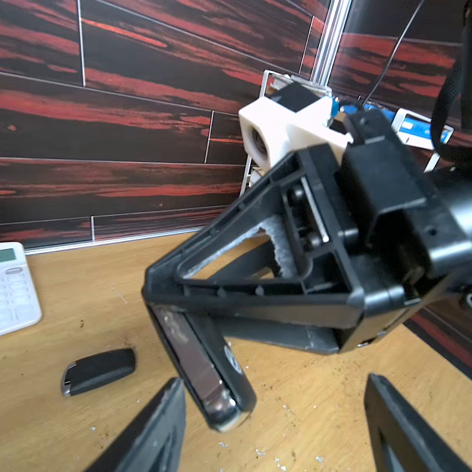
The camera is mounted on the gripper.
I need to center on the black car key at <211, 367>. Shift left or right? Left.
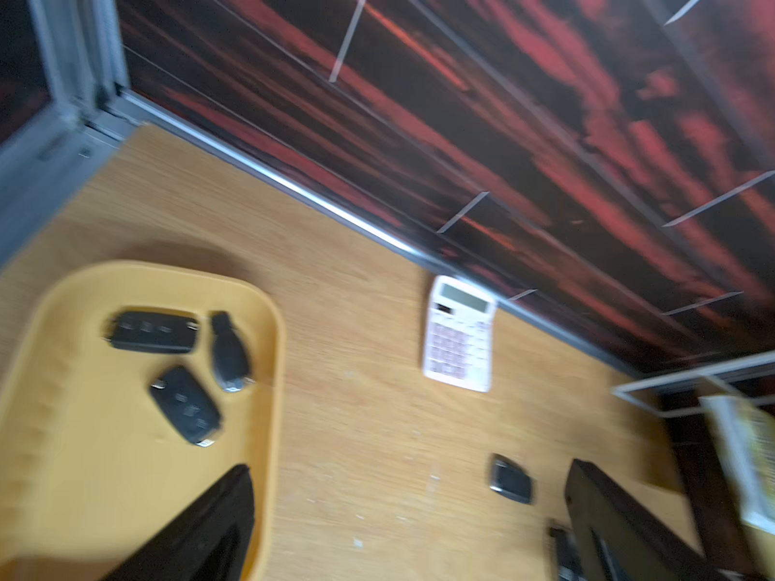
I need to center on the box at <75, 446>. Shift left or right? Left.
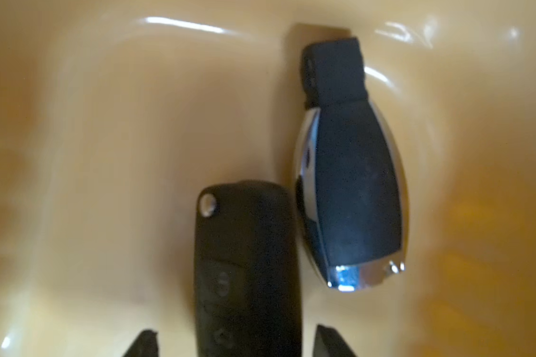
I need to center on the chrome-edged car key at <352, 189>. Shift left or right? Right.
